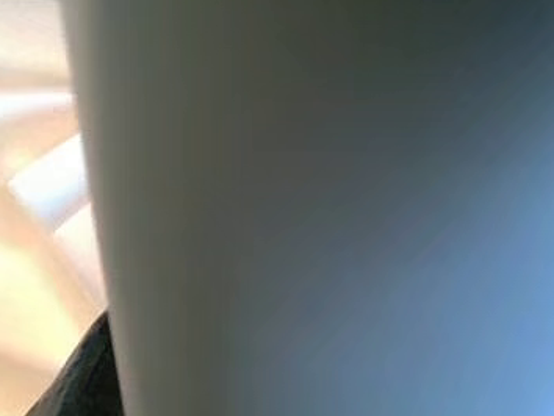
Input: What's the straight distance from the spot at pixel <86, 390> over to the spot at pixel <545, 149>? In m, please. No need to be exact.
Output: roughly 0.05 metres
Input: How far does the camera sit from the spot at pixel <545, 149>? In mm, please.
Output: roughly 49 millimetres
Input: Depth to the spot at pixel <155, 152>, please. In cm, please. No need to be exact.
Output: roughly 5 centimetres
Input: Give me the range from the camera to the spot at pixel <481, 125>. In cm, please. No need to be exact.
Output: roughly 5 centimetres
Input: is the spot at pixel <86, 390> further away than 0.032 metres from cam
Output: yes
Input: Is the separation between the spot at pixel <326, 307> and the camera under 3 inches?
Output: yes
